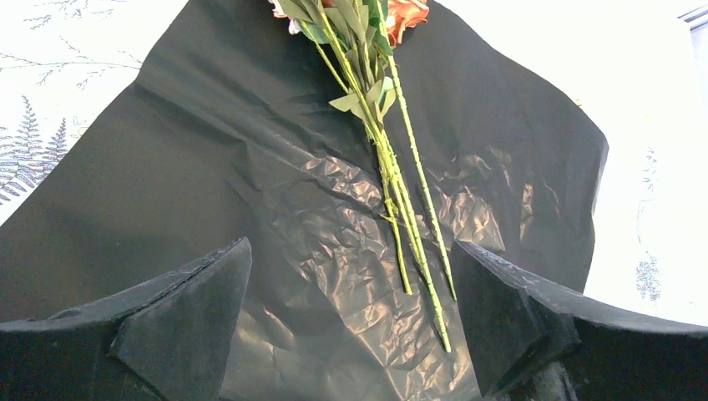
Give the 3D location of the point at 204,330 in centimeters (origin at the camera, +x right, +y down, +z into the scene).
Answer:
(-4.4, 3.7, 10.4)

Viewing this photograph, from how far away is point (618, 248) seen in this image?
0.521 metres

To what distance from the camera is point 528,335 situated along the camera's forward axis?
83 mm

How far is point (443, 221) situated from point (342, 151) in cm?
13.4

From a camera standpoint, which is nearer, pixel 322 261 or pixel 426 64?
pixel 322 261

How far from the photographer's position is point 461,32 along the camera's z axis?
0.435 metres

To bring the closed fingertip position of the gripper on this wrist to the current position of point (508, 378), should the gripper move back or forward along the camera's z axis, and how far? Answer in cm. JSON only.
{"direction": "back", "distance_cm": 5.4}

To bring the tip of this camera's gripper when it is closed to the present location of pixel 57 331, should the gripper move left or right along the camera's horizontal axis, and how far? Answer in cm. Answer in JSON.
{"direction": "left", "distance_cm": 4.5}

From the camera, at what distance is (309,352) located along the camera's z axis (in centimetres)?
31.0

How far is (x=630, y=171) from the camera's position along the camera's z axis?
0.562 metres

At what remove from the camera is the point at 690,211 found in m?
0.628

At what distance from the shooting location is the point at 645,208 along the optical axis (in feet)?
1.859

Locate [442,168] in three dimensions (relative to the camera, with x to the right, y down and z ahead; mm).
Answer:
(95, -40, 395)

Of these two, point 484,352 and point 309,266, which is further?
point 309,266

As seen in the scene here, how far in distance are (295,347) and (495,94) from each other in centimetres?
36.7

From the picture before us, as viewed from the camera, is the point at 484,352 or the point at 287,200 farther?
the point at 287,200

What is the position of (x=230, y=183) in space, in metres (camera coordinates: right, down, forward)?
(-0.105, -0.018, 0.301)

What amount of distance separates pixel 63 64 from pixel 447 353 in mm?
417

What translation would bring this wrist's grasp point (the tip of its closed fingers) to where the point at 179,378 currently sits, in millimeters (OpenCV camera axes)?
(-43, 25, -59)

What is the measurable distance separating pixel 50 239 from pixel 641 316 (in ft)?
1.054

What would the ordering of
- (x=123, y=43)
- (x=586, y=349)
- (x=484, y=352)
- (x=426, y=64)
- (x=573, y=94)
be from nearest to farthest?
1. (x=586, y=349)
2. (x=484, y=352)
3. (x=123, y=43)
4. (x=426, y=64)
5. (x=573, y=94)

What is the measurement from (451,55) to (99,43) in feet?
1.143

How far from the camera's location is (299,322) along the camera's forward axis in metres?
0.310

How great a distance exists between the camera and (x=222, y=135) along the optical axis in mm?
303

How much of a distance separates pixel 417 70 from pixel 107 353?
396mm

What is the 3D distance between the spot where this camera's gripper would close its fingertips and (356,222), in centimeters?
19.6

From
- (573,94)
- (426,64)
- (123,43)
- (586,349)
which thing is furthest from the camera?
(573,94)
